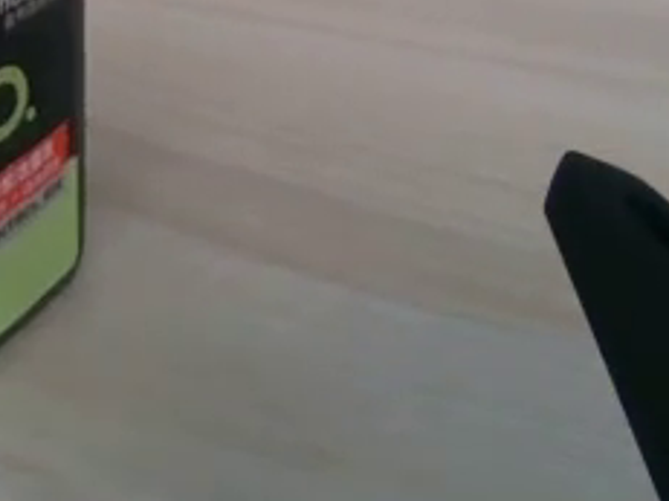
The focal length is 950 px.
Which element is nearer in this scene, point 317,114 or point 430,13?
point 317,114

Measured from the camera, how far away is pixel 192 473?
0.189 meters

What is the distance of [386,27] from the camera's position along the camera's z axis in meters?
0.341

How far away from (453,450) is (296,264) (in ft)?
0.201

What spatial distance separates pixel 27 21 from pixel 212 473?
0.313 feet

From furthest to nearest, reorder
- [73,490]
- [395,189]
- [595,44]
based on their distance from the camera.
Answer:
[595,44] > [395,189] > [73,490]

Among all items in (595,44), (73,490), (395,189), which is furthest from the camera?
(595,44)

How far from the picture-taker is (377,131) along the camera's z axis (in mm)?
292

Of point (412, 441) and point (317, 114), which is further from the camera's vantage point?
point (317, 114)

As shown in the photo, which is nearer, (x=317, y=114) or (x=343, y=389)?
(x=343, y=389)

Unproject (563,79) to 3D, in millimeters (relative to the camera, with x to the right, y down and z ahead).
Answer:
(71, -56, 331)

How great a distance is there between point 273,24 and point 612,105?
0.112 metres

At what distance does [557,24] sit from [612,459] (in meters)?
0.192

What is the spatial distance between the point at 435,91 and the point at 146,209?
4.40 inches

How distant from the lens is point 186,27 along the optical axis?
0.323 m

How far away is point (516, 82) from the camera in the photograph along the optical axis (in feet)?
1.067

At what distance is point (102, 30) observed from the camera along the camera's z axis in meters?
0.314

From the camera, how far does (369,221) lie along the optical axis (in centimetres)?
25.9

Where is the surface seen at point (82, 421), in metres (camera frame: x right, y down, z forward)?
(-0.053, 0.036, 0.193)

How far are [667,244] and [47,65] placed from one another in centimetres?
11.3

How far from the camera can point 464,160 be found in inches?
11.29

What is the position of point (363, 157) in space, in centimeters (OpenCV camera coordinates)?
(0.7, -2.7, 28.1)

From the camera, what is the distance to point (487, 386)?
0.728 feet
